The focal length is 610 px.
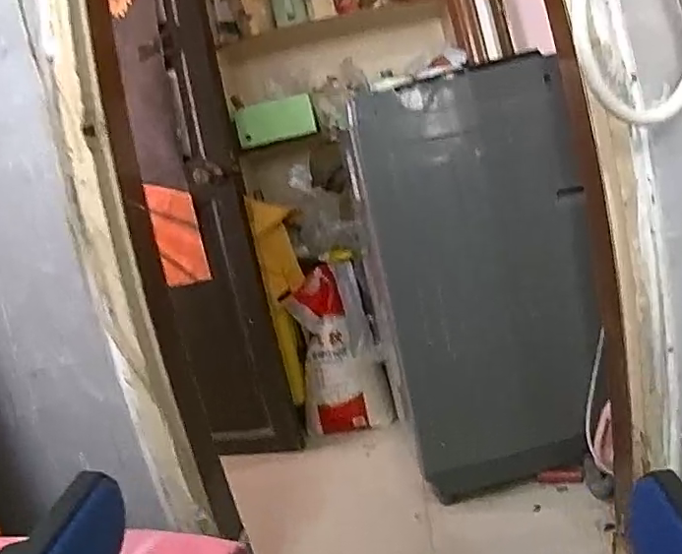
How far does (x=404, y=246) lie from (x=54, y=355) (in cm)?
63.3

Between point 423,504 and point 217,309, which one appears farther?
point 217,309

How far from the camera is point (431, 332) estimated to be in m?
1.127

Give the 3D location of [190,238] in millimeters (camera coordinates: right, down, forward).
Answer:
(-404, -105, 1588)

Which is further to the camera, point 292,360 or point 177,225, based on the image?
point 292,360

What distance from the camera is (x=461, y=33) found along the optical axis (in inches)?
72.05

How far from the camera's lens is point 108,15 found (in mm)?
829

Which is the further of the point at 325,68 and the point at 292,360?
the point at 325,68

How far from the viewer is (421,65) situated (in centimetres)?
195.4

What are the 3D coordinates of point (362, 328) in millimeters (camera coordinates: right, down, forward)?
(61, 144, 1704)

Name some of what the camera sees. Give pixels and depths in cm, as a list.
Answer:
- grey appliance (467, 276): 111.1 cm

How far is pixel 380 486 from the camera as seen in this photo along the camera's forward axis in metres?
1.360

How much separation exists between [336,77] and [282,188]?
473 millimetres

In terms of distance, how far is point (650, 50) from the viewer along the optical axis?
666 millimetres

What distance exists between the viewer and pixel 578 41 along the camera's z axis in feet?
1.870

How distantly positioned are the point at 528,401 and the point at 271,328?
0.751 meters

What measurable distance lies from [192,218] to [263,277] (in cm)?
25.5

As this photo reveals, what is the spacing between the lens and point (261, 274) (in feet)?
5.321
